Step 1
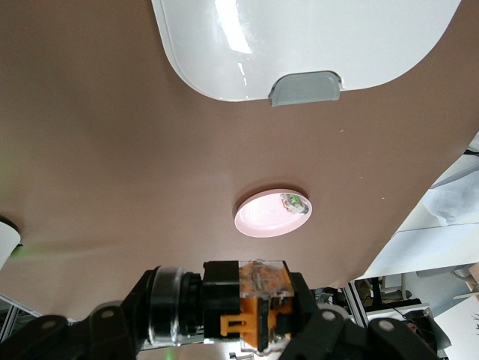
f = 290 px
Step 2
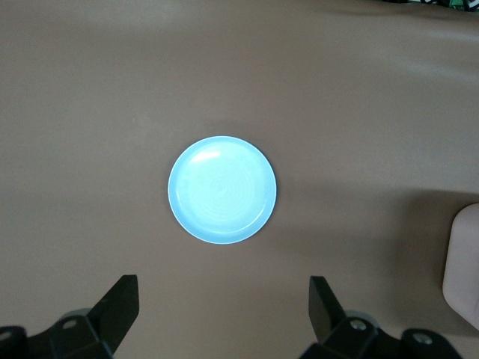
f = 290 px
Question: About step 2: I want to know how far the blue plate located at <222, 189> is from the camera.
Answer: 51.0 cm

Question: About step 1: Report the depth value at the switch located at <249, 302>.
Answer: 12.2 cm

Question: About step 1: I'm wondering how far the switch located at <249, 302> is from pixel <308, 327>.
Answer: 2.7 cm

